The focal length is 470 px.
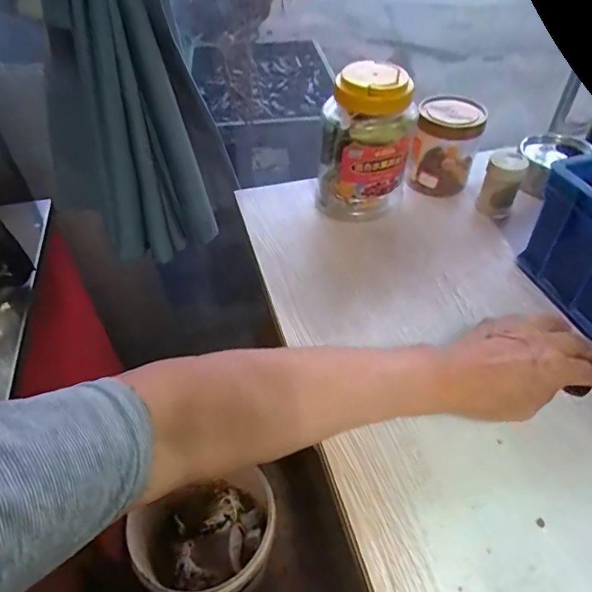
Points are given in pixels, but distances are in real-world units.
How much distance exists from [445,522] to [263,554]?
574mm

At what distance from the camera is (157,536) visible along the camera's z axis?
3.333ft

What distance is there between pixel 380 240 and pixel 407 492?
1.005 ft

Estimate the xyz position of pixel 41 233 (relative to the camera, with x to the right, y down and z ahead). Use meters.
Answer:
(-0.383, -0.095, 0.703)

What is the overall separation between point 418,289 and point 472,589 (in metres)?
0.289

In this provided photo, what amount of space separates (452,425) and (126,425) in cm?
27.1

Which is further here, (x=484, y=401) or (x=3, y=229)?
(x=3, y=229)

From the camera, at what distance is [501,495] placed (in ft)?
1.201

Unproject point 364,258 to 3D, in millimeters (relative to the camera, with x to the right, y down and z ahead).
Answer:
(81, -44, 555)

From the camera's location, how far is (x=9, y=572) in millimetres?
217

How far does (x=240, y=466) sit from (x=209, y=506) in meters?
0.800

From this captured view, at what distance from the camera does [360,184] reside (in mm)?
560

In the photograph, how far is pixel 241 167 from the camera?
4.011 ft

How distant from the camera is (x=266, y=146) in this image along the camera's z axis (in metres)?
1.193

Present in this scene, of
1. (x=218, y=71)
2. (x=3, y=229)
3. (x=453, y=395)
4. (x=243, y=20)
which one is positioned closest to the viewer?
(x=453, y=395)

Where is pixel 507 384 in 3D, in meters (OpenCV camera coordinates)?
(0.168, 0.071, 0.373)

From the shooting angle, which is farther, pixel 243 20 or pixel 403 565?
pixel 243 20

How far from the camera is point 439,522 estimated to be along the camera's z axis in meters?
0.353

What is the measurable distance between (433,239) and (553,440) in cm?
27.0

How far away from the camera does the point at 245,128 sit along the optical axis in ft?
3.656

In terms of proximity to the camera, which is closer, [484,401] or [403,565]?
[403,565]

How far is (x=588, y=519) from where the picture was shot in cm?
35.4

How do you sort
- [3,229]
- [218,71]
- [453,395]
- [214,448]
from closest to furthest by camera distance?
1. [214,448]
2. [453,395]
3. [3,229]
4. [218,71]
